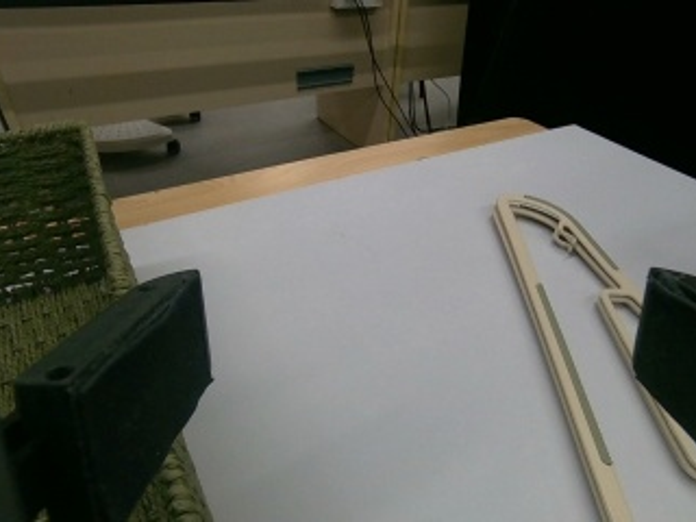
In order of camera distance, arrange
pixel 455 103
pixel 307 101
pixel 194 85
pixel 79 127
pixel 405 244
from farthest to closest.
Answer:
1. pixel 307 101
2. pixel 455 103
3. pixel 194 85
4. pixel 405 244
5. pixel 79 127

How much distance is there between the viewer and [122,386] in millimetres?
67

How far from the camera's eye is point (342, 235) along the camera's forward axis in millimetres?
431

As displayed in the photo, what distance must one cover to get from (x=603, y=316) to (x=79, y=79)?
4.513ft

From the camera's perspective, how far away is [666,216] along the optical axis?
0.477 m

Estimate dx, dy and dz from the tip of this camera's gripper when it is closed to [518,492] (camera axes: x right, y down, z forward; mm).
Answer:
(75, 115, 131)

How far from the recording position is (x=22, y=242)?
1.089 feet

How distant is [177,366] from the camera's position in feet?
0.267

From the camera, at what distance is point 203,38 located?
53.05 inches

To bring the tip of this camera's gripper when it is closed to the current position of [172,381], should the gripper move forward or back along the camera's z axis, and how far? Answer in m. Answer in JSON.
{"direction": "back", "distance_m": 0.033}

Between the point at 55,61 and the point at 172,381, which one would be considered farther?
the point at 55,61

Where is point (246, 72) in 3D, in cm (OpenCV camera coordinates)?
(-30.5, -57.3, 145.2)

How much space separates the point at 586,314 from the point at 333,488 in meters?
0.234

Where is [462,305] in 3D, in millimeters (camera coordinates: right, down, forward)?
(89, 34, 361)

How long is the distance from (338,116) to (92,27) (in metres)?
1.046

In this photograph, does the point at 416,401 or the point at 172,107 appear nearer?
the point at 416,401

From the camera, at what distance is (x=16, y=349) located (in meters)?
0.309

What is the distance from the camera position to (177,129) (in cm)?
209.3

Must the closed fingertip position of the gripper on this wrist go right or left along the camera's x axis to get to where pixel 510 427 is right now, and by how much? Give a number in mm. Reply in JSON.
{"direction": "right", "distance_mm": 81}

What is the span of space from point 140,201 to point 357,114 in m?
1.543

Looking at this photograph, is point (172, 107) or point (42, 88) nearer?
point (42, 88)

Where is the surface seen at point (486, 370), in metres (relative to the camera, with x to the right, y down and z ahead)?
(0.092, 0.073, 0.309)

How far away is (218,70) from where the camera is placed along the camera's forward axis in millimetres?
1413

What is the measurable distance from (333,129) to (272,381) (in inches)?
77.22

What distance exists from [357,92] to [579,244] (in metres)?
1.599

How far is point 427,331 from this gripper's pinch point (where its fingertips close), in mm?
232

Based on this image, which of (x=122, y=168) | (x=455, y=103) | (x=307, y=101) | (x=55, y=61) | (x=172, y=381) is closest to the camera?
(x=172, y=381)
